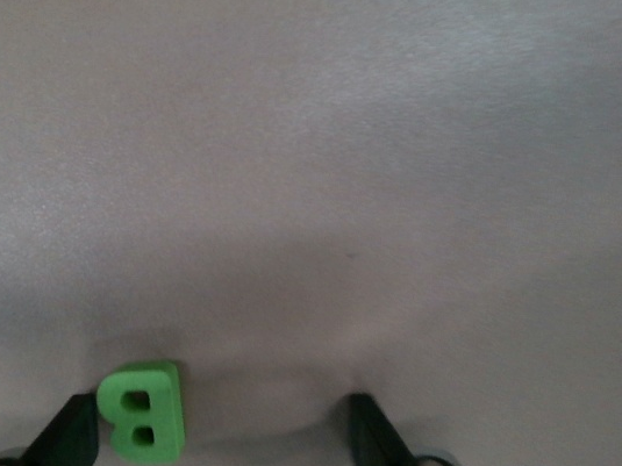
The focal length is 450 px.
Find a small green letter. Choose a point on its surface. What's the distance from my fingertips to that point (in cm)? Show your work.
Where the fingertips would meet: pixel (222, 402), depth: about 16.4 cm
Small green letter: pixel (140, 396), depth: about 14.6 cm
Forward = object depth - fingertip depth = 14.6 - 16.4 = -1.8 cm
Right of the fingertips: about -2.6 cm
Down from the fingertips: about -0.8 cm
Distance = sqrt(forward^2 + right^2 + down^2) = sqrt((-1.8)^2 + (-2.6)^2 + (-0.8)^2) = 3.3 cm
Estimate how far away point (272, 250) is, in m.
0.141
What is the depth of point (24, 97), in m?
0.141
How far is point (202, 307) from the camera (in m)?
0.144
